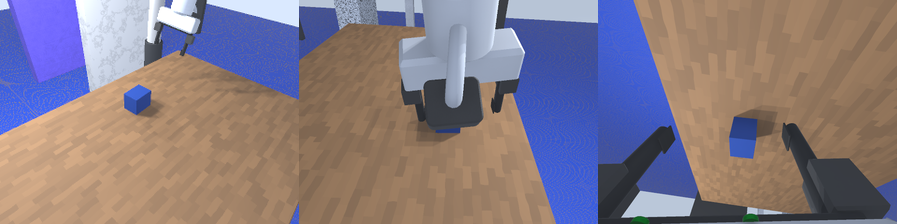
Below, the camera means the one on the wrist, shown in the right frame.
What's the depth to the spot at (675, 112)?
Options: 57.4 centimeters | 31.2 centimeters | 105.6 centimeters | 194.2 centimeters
31.2 centimeters
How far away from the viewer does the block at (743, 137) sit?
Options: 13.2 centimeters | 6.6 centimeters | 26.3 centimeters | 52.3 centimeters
26.3 centimeters
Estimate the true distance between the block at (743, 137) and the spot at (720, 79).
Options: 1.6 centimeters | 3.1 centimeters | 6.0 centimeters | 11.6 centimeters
11.6 centimeters
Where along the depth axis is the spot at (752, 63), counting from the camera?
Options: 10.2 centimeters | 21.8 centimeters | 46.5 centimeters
21.8 centimeters
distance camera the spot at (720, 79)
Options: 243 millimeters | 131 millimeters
243 millimeters
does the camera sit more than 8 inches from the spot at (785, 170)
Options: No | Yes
Yes
